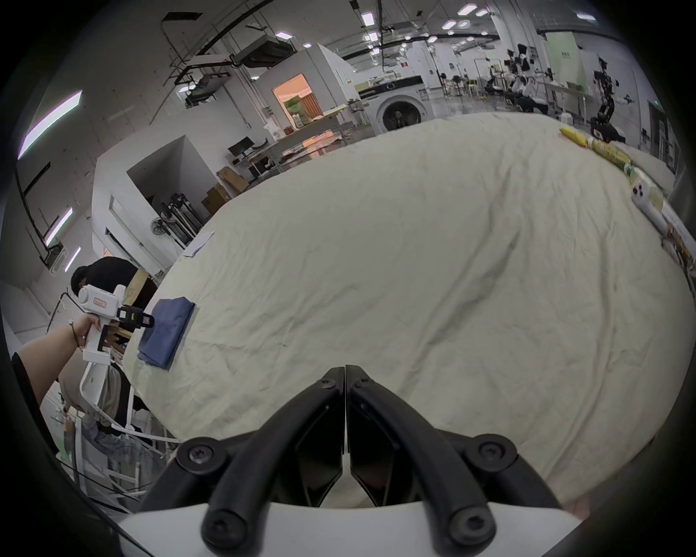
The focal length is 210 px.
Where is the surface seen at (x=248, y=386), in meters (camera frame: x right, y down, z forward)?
(-0.130, 0.141, 0.225)

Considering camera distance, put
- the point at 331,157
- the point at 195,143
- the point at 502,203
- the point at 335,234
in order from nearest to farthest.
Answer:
1. the point at 502,203
2. the point at 335,234
3. the point at 331,157
4. the point at 195,143

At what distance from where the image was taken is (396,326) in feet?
0.68

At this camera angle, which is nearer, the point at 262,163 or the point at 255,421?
the point at 255,421

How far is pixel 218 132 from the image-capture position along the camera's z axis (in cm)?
404.4

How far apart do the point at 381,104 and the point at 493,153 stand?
1.60 metres

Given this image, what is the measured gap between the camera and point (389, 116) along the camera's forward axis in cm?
149.8

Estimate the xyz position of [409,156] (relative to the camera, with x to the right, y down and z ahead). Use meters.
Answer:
(0.161, -0.325, 0.470)

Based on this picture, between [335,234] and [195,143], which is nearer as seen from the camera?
[335,234]

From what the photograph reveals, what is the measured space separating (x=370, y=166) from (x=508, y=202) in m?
0.38

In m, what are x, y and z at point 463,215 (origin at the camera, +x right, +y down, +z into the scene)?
(0.169, -0.093, 0.262)

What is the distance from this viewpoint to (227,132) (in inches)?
170.04

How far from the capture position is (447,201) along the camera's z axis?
0.964 ft

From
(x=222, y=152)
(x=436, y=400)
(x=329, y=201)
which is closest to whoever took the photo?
(x=436, y=400)

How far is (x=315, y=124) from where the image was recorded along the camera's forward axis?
1.40 m

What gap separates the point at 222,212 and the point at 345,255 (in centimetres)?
106.7

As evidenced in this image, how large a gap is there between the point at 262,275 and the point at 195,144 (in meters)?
5.93

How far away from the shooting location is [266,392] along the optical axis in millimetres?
212

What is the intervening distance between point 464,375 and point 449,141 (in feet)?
1.96

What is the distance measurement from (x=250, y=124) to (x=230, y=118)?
701 mm

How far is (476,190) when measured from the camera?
283 millimetres

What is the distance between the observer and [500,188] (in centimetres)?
26.5
